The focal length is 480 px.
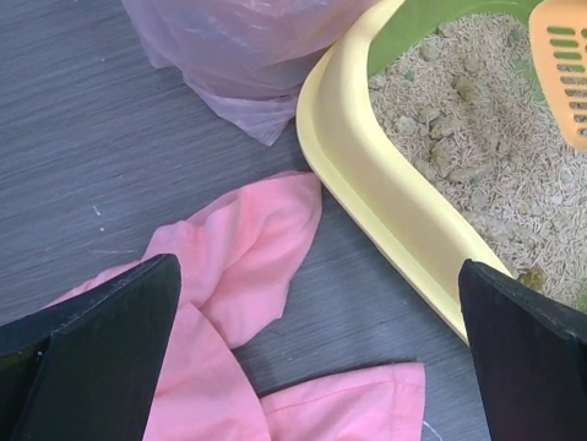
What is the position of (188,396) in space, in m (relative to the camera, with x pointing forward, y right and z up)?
(0.356, -0.076, -0.128)

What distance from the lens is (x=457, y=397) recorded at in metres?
0.38

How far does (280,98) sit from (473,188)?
17.7cm

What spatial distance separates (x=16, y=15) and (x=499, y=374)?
0.54 metres

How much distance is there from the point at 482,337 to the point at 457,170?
0.28 m

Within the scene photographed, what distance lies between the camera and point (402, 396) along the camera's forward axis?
0.37 m

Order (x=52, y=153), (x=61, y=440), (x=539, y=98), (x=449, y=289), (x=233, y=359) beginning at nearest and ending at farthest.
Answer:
(x=61, y=440), (x=449, y=289), (x=233, y=359), (x=539, y=98), (x=52, y=153)

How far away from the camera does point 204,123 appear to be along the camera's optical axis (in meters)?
0.44

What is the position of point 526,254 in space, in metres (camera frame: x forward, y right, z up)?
(0.380, 0.190, -0.028)

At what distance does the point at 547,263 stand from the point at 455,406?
0.14 m

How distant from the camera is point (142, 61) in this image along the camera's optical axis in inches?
17.93

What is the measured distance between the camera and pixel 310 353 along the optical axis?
0.39m

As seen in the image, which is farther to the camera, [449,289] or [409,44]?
[409,44]

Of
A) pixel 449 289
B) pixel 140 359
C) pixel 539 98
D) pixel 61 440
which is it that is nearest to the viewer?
pixel 61 440

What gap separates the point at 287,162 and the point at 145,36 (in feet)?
0.50

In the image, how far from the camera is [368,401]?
1.223ft

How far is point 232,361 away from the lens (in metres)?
0.37

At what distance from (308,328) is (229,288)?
0.238 ft

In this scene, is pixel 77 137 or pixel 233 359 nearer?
pixel 233 359

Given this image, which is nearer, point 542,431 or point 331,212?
point 542,431

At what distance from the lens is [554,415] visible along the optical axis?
0.283 feet

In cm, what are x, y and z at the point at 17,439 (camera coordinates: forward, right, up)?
(7.4, -4.1, -3.2)

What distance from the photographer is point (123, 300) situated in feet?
0.36
